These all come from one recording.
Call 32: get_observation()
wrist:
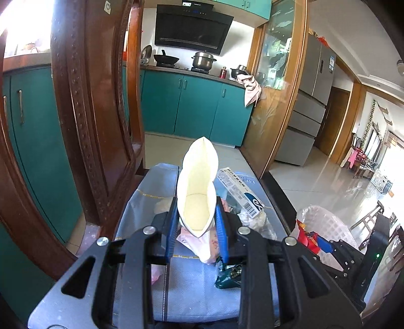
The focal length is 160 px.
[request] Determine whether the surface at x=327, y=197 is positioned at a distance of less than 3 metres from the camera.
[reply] Yes.
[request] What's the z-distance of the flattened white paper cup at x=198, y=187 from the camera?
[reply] 0.12 metres or so.
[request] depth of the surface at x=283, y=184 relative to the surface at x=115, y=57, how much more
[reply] My estimate is 1.23 metres.
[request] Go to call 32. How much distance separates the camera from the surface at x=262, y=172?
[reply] The surface at x=262, y=172 sits about 1.37 metres away.
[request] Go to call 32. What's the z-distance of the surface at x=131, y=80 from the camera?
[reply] 0.32 metres or so.
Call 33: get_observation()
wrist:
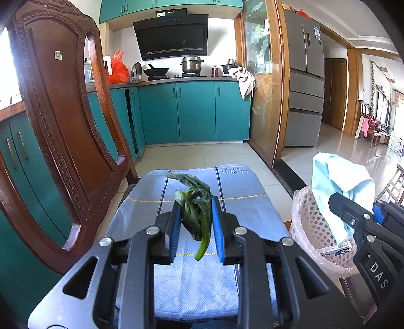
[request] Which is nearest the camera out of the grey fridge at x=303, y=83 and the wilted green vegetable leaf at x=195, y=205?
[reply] Looks like the wilted green vegetable leaf.
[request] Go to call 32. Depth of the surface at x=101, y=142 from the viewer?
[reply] Around 0.21 metres.
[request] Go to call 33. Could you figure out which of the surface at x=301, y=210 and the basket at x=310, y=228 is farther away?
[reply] The basket at x=310, y=228 is further.
